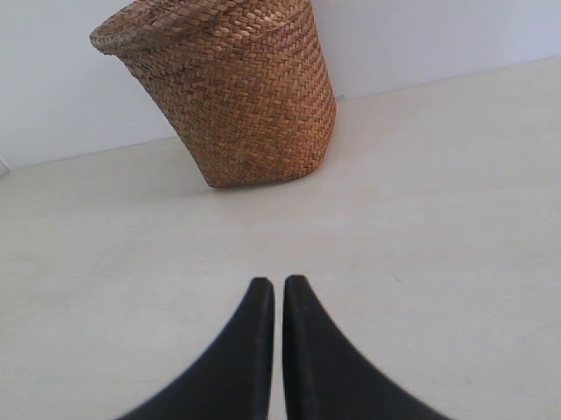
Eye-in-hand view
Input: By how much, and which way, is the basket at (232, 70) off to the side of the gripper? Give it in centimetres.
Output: 4.2 centimeters to the left
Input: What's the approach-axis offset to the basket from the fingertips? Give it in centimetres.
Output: 34.7 centimeters
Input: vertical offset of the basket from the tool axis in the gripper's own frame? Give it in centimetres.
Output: 3.5 centimeters up
